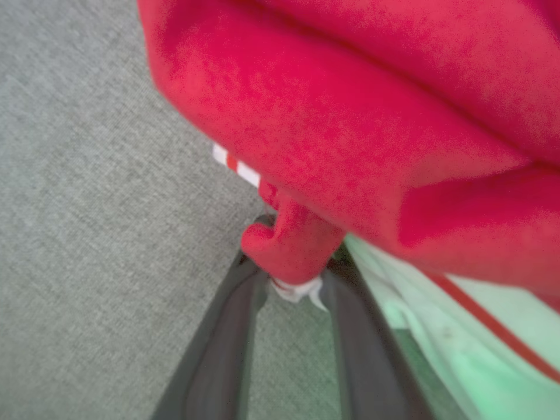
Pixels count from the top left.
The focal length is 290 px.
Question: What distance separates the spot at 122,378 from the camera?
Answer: 9.8 centimetres

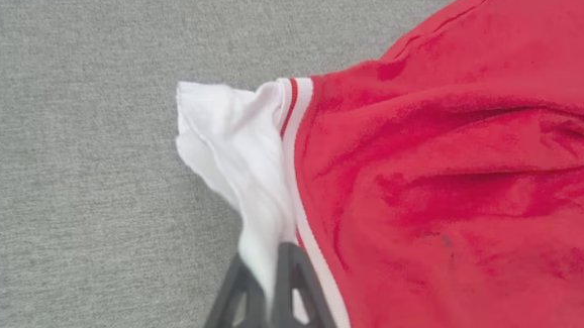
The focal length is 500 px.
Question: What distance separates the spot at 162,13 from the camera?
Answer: 26.7 centimetres

